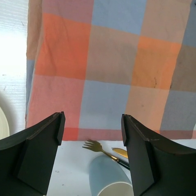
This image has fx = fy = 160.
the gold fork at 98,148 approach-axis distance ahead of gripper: 6.8 cm
